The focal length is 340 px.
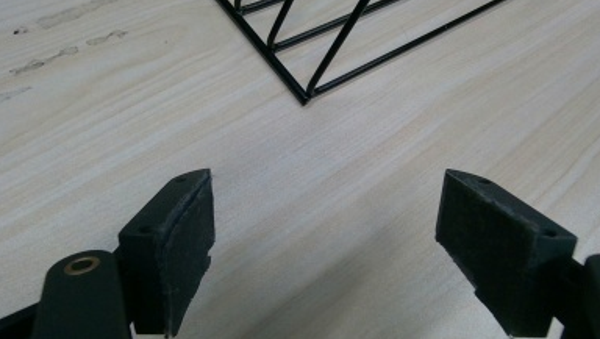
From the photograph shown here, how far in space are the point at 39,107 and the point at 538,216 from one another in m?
0.182

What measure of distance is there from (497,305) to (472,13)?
183mm

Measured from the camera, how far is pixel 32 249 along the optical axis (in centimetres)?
12.0

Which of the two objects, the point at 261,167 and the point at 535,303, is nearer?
the point at 535,303

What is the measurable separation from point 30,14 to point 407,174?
19.8 cm

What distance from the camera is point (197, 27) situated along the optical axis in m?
0.174

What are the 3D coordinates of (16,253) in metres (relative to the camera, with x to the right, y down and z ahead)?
(-0.101, 0.030, 0.119)

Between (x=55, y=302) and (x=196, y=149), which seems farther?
(x=196, y=149)

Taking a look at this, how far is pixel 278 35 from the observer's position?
17.7 cm

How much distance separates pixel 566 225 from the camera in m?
0.146

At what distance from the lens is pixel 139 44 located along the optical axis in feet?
0.541

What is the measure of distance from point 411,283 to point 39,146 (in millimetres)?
158

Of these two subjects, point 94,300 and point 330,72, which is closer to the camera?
point 94,300

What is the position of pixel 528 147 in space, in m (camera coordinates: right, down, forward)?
(0.110, -0.010, 0.162)

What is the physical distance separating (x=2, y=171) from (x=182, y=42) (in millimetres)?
94

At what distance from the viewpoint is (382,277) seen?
0.423 ft

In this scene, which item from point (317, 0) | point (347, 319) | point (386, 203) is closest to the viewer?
point (347, 319)

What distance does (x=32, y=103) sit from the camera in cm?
14.5

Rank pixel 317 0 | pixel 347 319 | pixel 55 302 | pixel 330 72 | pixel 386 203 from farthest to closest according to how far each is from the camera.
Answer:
pixel 317 0 → pixel 330 72 → pixel 386 203 → pixel 347 319 → pixel 55 302

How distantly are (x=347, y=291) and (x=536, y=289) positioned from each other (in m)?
0.067

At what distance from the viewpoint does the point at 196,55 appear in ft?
0.543

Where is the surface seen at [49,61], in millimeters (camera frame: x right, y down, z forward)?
(-116, -50, 155)

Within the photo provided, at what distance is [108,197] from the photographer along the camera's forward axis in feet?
0.430
